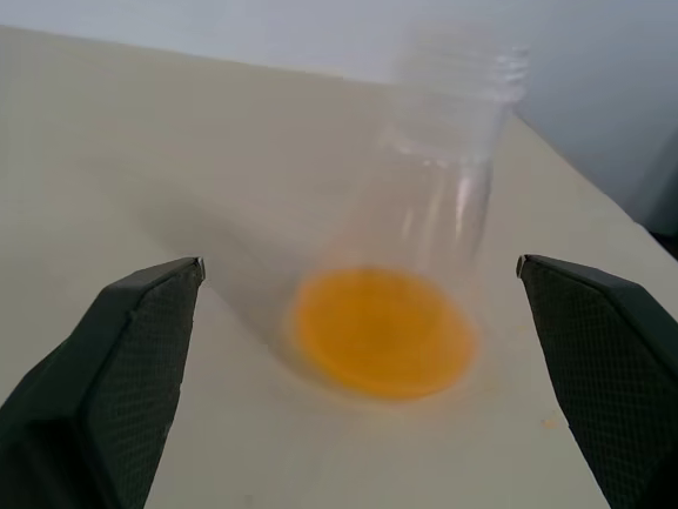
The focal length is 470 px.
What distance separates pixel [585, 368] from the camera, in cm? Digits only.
8
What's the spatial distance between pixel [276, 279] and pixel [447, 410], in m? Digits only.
0.12
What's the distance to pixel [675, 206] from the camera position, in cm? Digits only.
87
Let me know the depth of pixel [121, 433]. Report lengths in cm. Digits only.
6
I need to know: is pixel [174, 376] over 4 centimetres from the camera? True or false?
true
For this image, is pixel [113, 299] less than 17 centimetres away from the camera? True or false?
true
